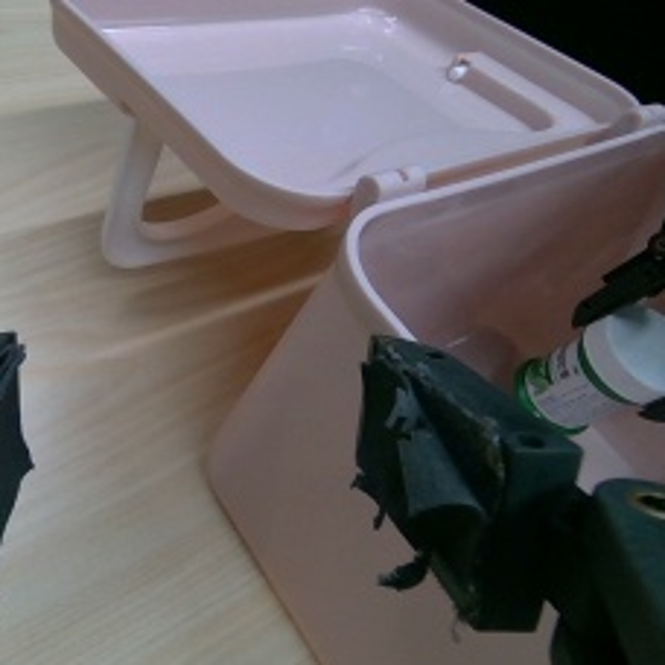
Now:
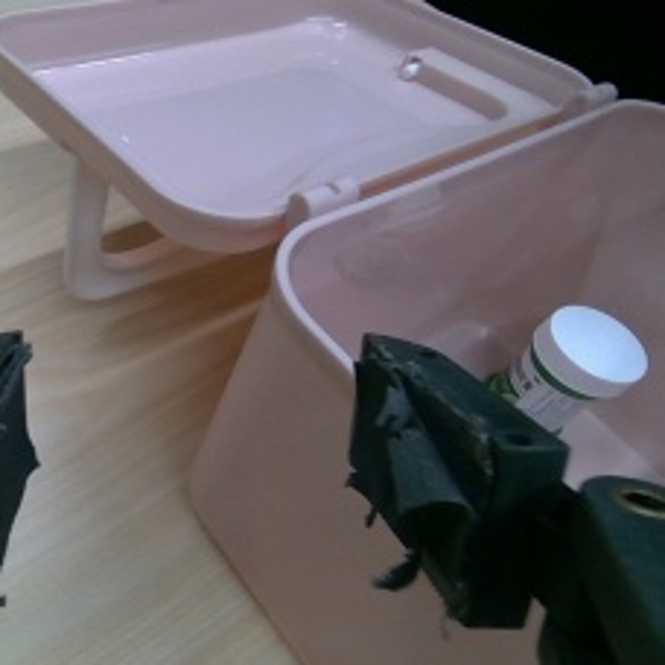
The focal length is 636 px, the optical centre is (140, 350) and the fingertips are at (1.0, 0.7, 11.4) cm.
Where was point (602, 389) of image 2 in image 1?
[635, 390]
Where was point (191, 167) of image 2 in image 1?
[254, 141]
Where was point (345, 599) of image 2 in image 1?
[353, 583]
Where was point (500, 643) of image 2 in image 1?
[512, 645]
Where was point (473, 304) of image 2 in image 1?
[500, 306]
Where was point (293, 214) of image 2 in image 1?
[360, 196]
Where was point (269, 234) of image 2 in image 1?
[333, 215]
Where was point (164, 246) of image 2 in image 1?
[202, 221]
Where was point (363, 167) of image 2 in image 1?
[426, 159]
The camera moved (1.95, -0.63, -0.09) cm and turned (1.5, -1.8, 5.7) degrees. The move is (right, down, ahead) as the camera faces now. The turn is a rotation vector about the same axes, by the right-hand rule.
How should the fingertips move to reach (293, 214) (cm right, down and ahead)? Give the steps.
Same point in image 1: (360, 196)
Lens distortion: small
With the camera's turn undone = (360, 196) rotated by (-1.5, 1.8, -5.7) degrees = (365, 190)
Disparity in x = 365 − 293 = 72 px
Pixels from centre = 365 − 140 = 225 px
Depth = (focal length × move right − pixels from centre × move ahead) / disparity = (636 × 1.95 − 225 × (-0.09)) / 72 = (1240.2 − (-20.25)) / 72 = 1260.45 / 72 = 17.5 cm
Right of the camera = (x − centre x) × depth / focal length = (293 − 140) × 17.5 / 636 = 4.2 cm
Down from the camera = (y − centre y) × depth / focal length = (214 − 350) × 17.5 / 636 = -3.7 cm
From the fingertips = (right, down, depth) − fingertips = (4.2, -3.7, 17.5) − (1.0, 0.7, 11.4) = (3.2, -4.4, 6.1) cm
Between the fingers? no
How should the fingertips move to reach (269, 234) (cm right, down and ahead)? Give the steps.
Same point in image 1: (333, 215)
Lens distortion: small
With the camera's turn undone = (333, 215) rotated by (-1.5, 1.8, -5.7) degrees = (340, 212)
Disparity in x = 340 − 269 = 71 px
Pixels from centre = 340 − 140 = 200 px
Depth = (focal length × move right − pixels from centre × move ahead) / disparity = (636 × 1.95 − 200 × (-0.09)) / 71 = (1240.2 − (-18)) / 71 = 1258.2 / 71 = 17.7 cm
Right of the camera = (x − centre x) × depth / focal length = (269 − 140) × 17.7 / 636 = 3.6 cm
Down from the camera = (y − centre y) × depth / focal length = (234 − 350) × 17.7 / 636 = -3.2 cm
From the fingertips = (right, down, depth) − fingertips = (3.6, -3.2, 17.7) − (1.0, 0.7, 11.4) = (2.6, -3.9, 6.3) cm
Between the fingers? no
